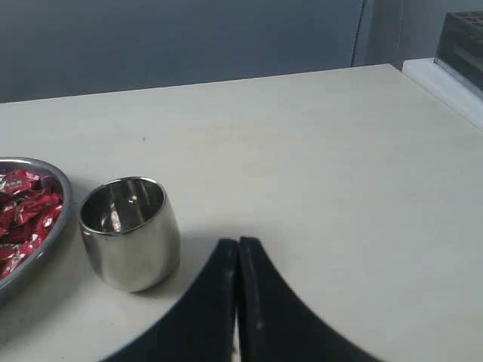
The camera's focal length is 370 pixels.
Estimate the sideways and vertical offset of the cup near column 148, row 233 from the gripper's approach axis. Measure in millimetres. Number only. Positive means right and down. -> [-66, 71]
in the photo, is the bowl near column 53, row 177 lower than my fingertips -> no
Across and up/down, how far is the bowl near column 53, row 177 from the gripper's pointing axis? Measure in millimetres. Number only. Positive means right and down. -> [-194, 79]
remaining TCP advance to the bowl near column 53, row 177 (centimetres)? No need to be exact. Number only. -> 27
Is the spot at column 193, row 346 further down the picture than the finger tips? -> yes
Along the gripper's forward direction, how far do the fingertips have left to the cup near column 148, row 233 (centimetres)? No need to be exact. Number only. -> 14
